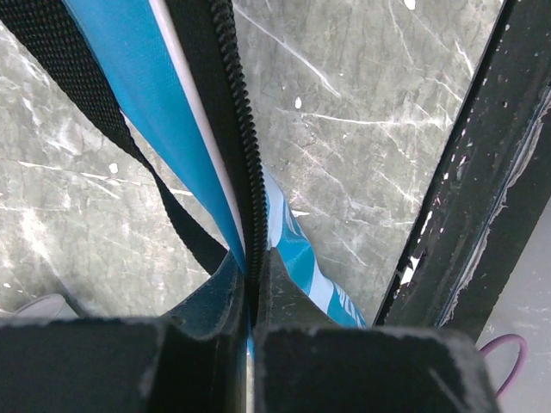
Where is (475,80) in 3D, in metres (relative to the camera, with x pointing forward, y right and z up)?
(0.296, 0.160, 0.101)

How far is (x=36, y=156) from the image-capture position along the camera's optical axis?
0.256 meters

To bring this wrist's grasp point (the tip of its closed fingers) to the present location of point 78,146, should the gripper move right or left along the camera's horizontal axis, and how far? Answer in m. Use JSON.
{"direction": "left", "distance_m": 0.132}

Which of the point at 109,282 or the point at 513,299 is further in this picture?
the point at 513,299

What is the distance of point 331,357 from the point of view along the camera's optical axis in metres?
0.032

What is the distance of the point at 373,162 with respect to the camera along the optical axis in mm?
306

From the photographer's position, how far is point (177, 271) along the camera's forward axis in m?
0.308

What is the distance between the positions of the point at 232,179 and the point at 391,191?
0.253m

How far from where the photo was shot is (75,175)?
10.44 inches

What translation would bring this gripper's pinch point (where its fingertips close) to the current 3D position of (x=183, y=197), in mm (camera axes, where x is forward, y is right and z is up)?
(133, -63, 25)

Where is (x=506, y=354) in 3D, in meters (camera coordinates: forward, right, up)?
(0.417, 0.263, -0.168)

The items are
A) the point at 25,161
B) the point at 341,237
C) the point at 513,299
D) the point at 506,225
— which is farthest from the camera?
the point at 513,299

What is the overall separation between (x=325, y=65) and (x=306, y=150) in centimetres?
6.3

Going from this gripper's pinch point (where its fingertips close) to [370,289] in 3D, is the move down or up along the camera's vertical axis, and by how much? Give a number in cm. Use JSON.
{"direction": "down", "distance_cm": 6.1}

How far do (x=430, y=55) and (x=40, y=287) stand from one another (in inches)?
13.90

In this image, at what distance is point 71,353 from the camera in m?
0.032

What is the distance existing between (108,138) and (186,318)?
192mm

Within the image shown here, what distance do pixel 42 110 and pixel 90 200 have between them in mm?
68

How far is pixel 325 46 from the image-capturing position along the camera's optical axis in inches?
10.46

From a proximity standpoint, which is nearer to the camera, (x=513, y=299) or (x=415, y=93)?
(x=415, y=93)

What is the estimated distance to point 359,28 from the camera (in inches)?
10.46

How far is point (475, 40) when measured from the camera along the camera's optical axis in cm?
28.5

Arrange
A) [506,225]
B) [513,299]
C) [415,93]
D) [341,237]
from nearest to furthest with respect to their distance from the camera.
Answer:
[415,93] < [341,237] < [506,225] < [513,299]

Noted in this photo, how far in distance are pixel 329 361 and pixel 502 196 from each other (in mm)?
365

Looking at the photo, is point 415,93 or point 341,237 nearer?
point 415,93

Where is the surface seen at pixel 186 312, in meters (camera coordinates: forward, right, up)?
(0.081, -0.020, -0.023)

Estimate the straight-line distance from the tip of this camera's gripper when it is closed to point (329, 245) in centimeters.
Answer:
18.6
